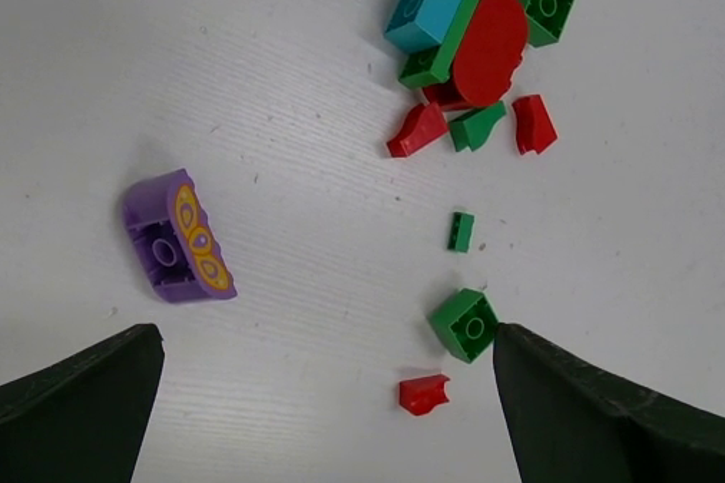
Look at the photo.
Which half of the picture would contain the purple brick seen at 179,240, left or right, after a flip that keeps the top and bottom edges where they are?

right

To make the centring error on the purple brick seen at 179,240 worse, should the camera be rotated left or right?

right

